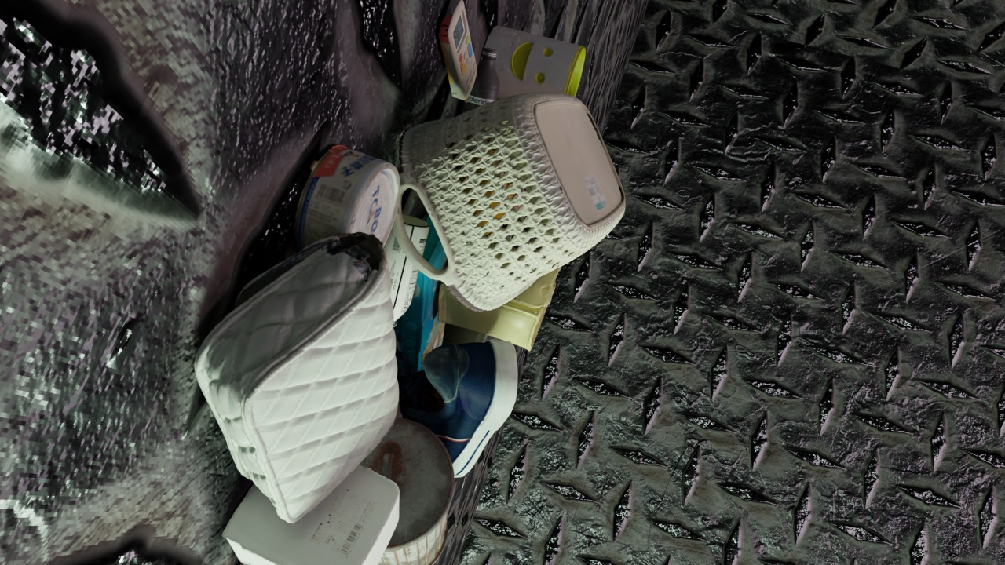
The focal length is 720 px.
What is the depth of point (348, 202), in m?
0.493
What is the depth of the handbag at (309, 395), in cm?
49.4
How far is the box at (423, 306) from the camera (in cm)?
82.8
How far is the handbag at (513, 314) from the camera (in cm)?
81.2
